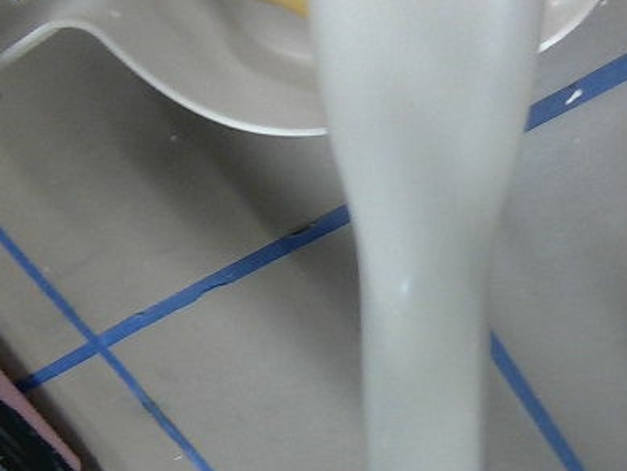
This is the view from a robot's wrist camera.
Compare the depth of the white brush handle seen at (424, 187) and pixel (268, 58). Which is farther?
=> Pixel (268, 58).
which is deeper pixel (197, 326) or pixel (97, 83)
=> Pixel (197, 326).
What distance separates the white brush handle seen at (424, 187) from pixel (197, 326)?
=> 34.9 cm.
What's the 3D distance pixel (97, 83) to pixel (268, 58)?
=> 10.8 cm.
Which one is closer to the lens, pixel (165, 366) or pixel (543, 125), in this image?
=> Pixel (543, 125).
Please identify which of pixel (71, 204) and pixel (286, 171) is nearest the camera.
=> Pixel (286, 171).
Taking depth into account, what's the distance between pixel (543, 125) and pixel (286, 171)?
=> 13.0 cm.
